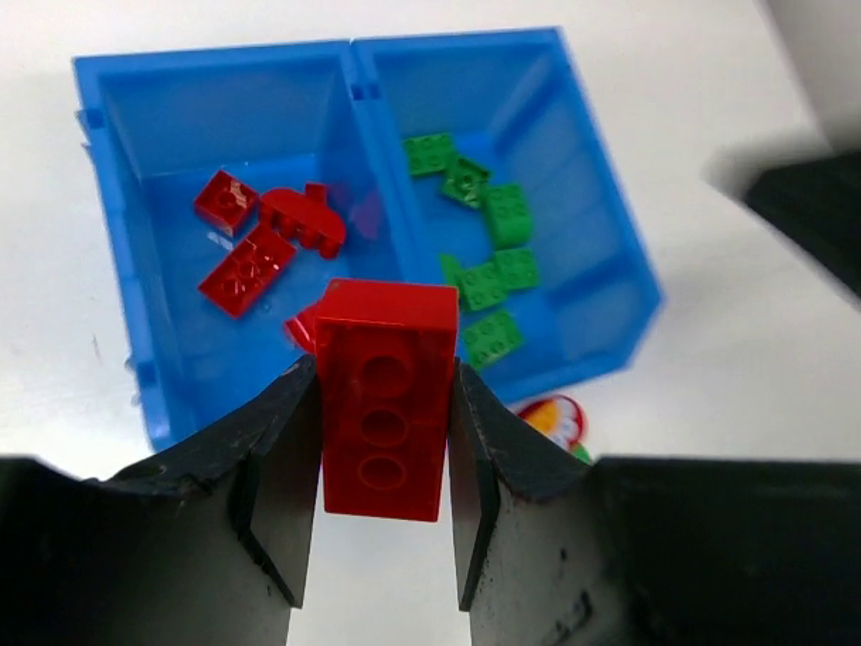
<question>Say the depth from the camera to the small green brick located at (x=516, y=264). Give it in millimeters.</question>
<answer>Maybe 428 millimetres.</answer>
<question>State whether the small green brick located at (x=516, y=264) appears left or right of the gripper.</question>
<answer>Right.</answer>
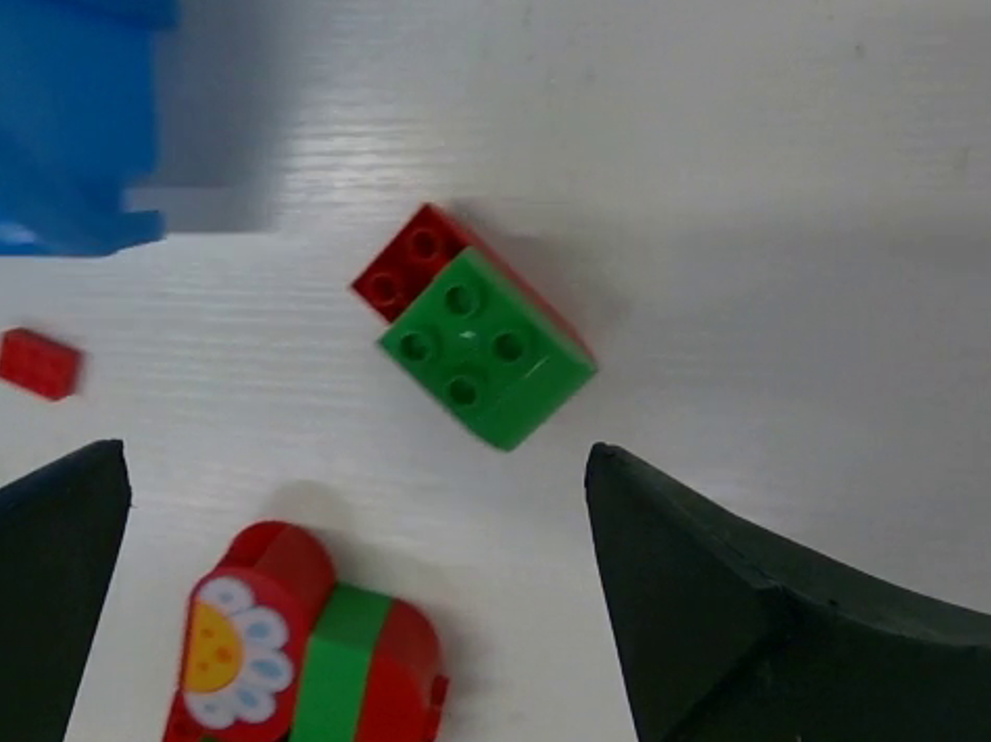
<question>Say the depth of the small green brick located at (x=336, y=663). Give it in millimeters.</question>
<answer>Maybe 238 millimetres.</answer>
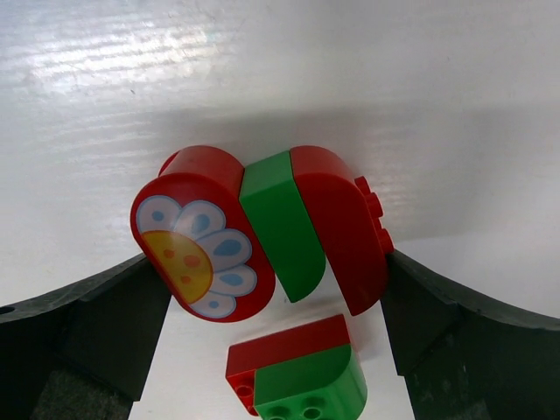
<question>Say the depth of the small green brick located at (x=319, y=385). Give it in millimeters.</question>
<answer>Maybe 144 millimetres.</answer>
